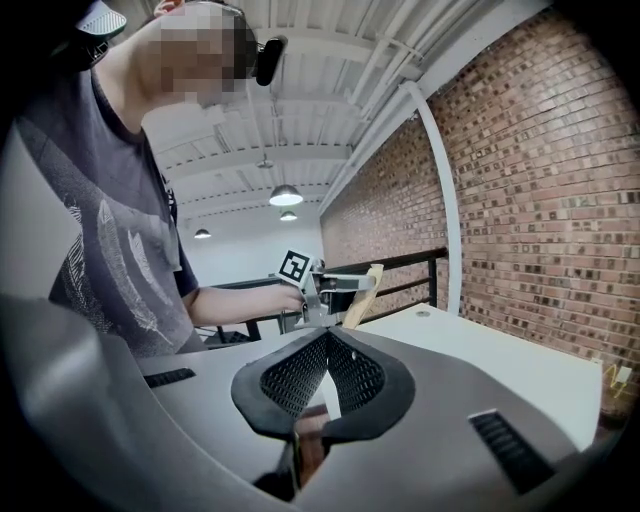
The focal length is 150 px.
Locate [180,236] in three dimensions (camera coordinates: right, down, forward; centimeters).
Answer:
(-465.8, -59.4, 391.8)

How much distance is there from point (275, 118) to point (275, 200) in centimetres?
107.1

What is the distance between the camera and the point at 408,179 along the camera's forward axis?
1.290 metres

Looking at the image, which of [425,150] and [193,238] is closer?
[425,150]

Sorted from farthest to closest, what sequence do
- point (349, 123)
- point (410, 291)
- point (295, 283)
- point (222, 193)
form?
point (222, 193) > point (349, 123) > point (410, 291) > point (295, 283)

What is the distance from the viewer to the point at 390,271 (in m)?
1.857

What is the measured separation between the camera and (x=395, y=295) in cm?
178.3

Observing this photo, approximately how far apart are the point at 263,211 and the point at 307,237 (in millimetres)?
1591

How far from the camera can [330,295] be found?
26.8 cm

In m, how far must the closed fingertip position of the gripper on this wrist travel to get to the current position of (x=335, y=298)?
0.177

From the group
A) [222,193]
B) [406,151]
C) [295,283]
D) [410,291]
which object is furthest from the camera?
[222,193]

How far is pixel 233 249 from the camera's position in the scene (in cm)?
435.0

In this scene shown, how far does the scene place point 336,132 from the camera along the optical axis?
76.30 inches

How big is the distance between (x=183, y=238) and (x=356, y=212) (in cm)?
533.5

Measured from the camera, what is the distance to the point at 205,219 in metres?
4.061

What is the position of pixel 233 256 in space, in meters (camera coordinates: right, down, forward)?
(-2.766, 0.065, 4.373)

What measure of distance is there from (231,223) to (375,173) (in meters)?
4.268

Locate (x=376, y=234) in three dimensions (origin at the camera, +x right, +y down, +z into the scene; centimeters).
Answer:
(78.0, -28.3, 206.2)

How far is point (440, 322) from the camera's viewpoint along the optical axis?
1.468 feet

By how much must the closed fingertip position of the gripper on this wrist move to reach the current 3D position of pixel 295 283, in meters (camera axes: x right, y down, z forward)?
(-0.035, -0.006, 0.136)

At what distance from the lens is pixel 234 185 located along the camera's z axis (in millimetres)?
3147

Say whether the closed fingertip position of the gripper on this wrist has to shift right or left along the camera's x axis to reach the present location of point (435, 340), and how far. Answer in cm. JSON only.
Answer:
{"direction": "right", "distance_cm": 36.4}

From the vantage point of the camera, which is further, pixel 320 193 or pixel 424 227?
pixel 320 193

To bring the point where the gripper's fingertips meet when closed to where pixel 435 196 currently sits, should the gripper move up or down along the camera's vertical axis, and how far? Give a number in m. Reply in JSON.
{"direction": "up", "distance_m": 0.533}

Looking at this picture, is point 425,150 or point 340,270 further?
point 425,150

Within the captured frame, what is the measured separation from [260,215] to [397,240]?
4025mm

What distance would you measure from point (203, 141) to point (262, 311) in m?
2.636
